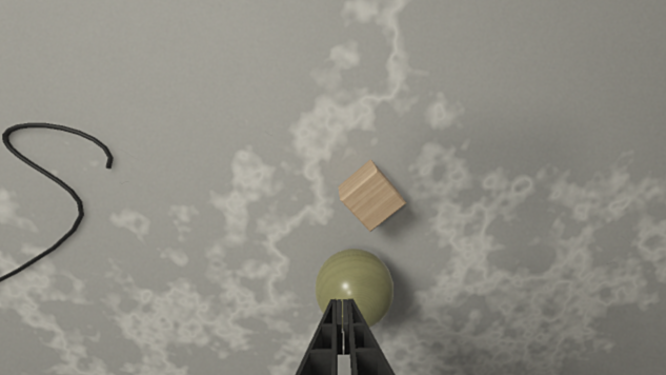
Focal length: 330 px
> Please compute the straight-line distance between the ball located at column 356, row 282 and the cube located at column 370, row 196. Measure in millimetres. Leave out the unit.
53
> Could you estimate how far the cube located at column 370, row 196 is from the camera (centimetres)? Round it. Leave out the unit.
20
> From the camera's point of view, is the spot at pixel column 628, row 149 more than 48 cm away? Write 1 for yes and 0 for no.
0
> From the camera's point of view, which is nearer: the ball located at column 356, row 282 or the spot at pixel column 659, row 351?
ball located at column 356, row 282
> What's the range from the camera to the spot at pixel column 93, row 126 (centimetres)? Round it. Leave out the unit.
21
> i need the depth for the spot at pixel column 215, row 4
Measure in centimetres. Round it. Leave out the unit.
19
